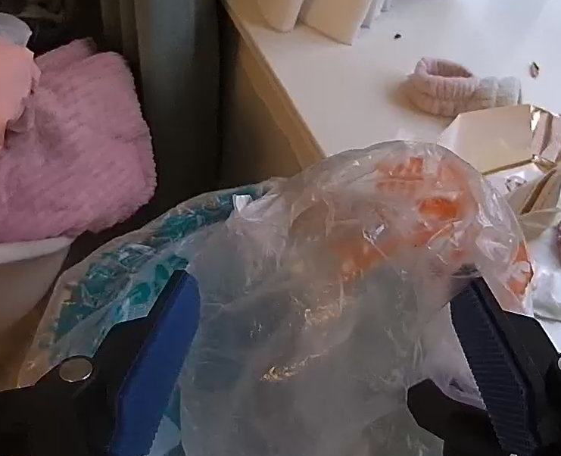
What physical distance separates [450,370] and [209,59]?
59.6 centimetres

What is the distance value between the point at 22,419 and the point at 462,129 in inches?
16.77

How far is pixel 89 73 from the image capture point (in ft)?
1.482

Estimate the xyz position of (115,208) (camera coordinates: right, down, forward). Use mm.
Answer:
(-177, -17, 479)

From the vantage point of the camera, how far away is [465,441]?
0.107 m

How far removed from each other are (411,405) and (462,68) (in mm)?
428

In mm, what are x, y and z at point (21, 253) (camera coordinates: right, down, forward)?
(-218, 28, 349)

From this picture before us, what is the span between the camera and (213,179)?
0.938 metres

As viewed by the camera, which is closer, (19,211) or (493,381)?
(493,381)

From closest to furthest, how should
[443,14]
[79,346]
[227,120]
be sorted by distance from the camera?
[79,346] < [443,14] < [227,120]

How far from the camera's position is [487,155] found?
419 millimetres

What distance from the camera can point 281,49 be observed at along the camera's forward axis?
49.2 centimetres

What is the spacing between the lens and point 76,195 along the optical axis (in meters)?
0.427

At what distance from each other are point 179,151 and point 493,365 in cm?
68.4

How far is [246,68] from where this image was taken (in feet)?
1.772

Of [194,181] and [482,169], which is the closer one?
[482,169]

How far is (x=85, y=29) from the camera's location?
1.755 ft

